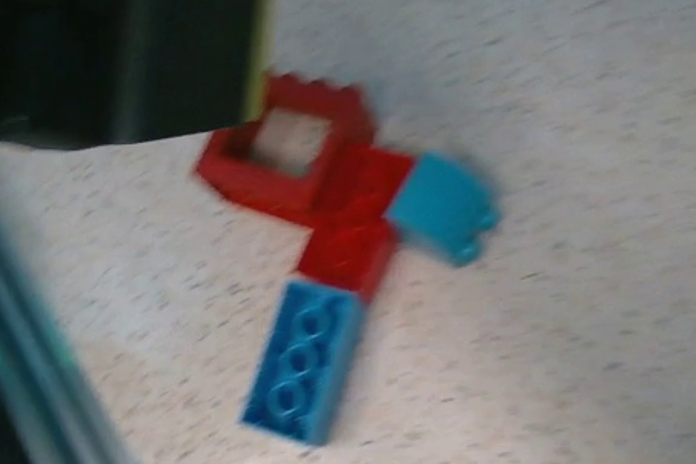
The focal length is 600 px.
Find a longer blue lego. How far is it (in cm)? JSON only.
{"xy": [306, 363], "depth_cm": 24.6}
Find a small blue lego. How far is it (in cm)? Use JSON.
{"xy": [443, 209], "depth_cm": 23.8}
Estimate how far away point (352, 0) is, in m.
0.313
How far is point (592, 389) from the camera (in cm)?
23.1
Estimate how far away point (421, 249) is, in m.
0.260
